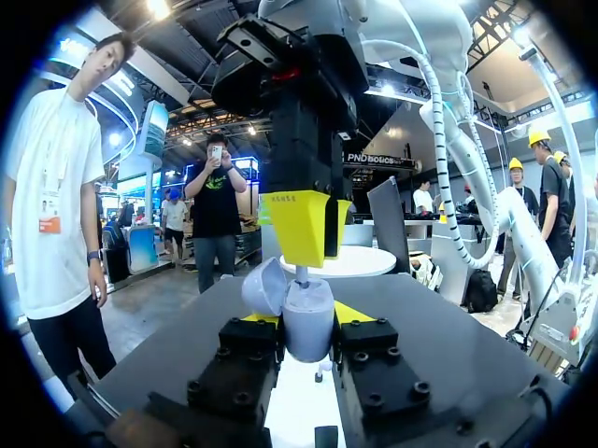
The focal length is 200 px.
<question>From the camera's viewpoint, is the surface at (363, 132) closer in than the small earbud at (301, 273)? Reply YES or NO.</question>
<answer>NO</answer>
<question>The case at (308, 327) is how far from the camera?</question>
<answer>86 mm</answer>
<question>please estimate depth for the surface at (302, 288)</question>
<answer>100 mm</answer>
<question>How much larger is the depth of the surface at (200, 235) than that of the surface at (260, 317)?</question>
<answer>1250 mm</answer>
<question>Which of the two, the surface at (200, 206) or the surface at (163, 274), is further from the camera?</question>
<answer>The surface at (163, 274)</answer>
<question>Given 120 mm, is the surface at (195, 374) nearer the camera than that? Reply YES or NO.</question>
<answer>NO</answer>
